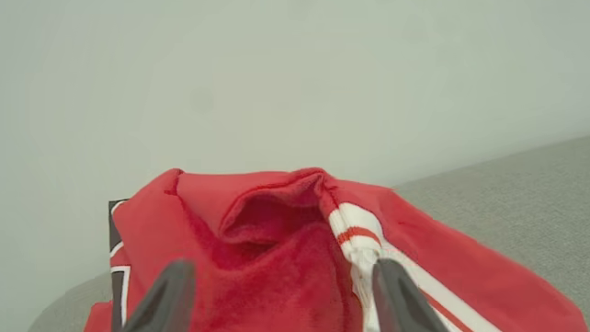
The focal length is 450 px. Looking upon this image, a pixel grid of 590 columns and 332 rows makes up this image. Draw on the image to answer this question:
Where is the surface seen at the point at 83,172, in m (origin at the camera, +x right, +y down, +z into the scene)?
(-0.196, 0.006, 0.427)

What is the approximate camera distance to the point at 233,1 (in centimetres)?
40.4

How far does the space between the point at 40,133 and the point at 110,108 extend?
0.064 metres

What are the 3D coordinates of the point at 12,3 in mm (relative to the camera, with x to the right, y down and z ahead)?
(-208, -118, 360)

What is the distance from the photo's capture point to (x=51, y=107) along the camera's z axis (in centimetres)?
39.7

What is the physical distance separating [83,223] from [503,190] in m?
0.394

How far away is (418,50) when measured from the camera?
1.532 feet

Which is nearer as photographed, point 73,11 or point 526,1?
point 73,11

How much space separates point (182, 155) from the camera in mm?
447

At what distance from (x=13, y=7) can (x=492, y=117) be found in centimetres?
46.5

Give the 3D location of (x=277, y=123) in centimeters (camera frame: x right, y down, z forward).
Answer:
(-1.6, -4.0, 46.1)

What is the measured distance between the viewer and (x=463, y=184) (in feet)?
1.301

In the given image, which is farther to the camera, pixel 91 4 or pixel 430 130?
pixel 430 130

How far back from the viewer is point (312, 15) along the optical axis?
1.395 ft

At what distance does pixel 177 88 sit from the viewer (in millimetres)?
420

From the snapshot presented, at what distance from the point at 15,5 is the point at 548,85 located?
20.48 inches

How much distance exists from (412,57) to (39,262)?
42.8 cm

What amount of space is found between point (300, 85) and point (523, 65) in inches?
9.75

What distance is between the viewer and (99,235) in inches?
18.01

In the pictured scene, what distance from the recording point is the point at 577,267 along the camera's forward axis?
0.283 m

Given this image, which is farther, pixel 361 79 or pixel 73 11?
pixel 361 79
